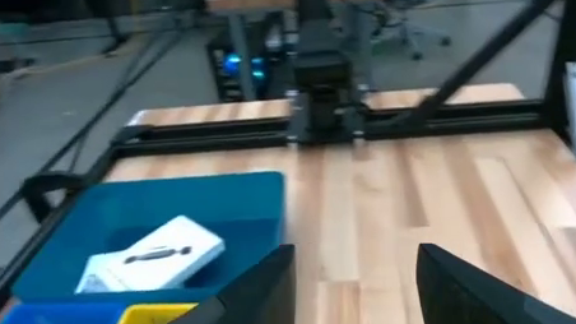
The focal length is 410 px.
**Question:** Depth of the spot at pixel (439, 190) from the viewer?
(A) 550mm
(B) 342mm
**Answer:** (A)

**Question:** Checking: how far is the spot at pixel (61, 318) from my camera right now?
(A) 395mm
(B) 231mm
**Answer:** (A)

**Question:** I need the depth offset of the spot at pixel (407, 177) relative to the spot at pixel (149, 316), please.
(A) 214mm
(B) 534mm
(C) 338mm
(D) 846mm
**Answer:** (A)

**Question:** Of the two, the spot at pixel (334, 160) and the spot at pixel (246, 33), which one is farther back?
(A) the spot at pixel (334, 160)
(B) the spot at pixel (246, 33)
**Answer:** (B)

**Question:** For this image, determine the depth of the spot at pixel (162, 82).
(A) 3663mm
(B) 7058mm
(C) 13598mm
**Answer:** (A)

